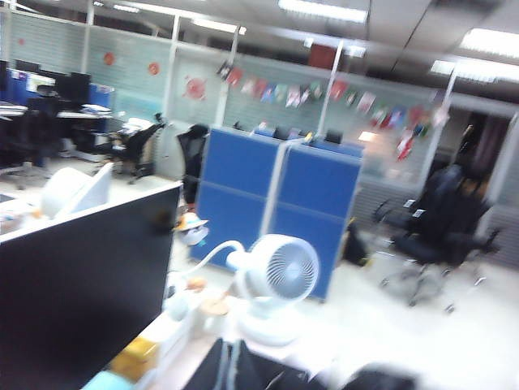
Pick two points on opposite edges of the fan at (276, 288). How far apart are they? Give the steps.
True size ≈ 33.4 cm
Opposite edges: (267, 235), (287, 343)
Size in the image = √((287 - 267)² + (343 - 235)²) = 110 px
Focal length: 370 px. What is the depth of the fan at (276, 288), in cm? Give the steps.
Distance = focal length × true size / size in the image = 370 × 33.4 / 110 = 112.3 cm
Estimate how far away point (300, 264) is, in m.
1.116
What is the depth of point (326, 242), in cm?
281.5
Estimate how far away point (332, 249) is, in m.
2.815
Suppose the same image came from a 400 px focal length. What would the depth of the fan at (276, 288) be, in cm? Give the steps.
Distance = focal length × true size / size in the image = 400 × 33.4 / 110 = 121.5 cm
